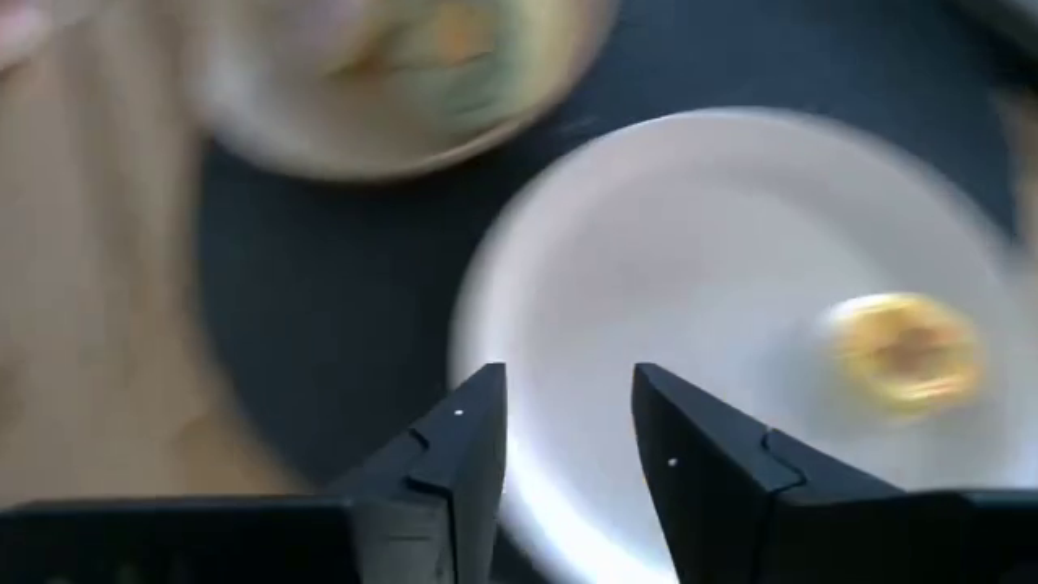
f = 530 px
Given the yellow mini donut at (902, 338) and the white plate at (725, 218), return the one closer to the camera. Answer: The yellow mini donut, I think.
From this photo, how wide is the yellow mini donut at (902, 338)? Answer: 4.8 cm, roughly.
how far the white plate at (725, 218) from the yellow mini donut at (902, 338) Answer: ~7.9 cm
